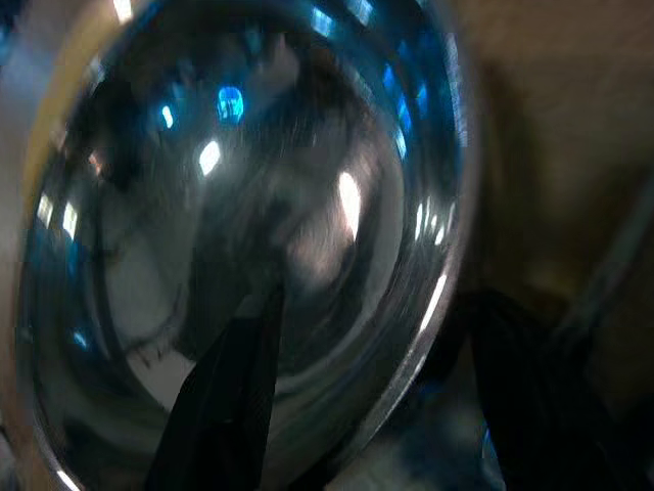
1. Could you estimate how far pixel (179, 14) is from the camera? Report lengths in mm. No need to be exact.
168
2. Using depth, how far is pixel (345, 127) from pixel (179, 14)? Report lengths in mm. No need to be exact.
91
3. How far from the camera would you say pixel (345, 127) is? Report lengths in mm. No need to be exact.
138
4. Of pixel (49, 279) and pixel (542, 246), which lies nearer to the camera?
pixel (542, 246)
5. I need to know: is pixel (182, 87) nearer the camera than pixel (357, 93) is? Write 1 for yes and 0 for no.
0
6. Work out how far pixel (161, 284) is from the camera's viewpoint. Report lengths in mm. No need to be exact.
174
